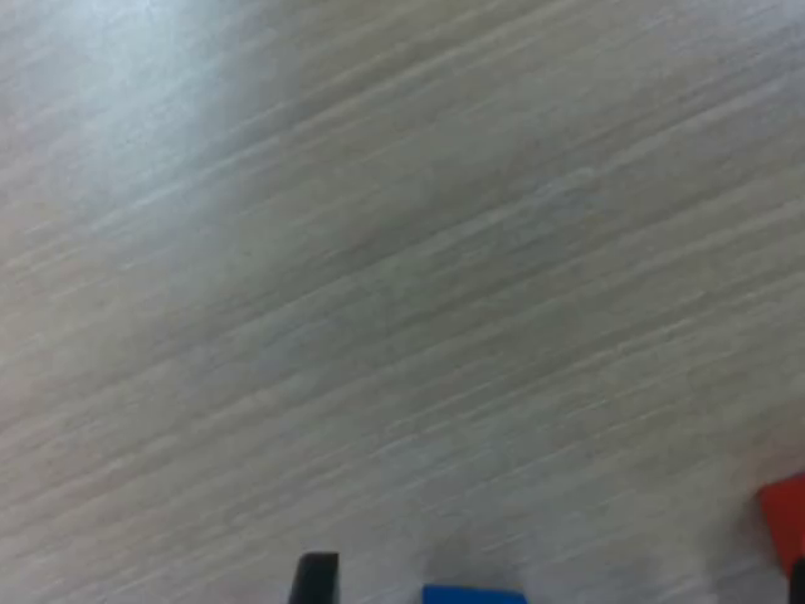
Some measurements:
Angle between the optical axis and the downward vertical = 9 degrees
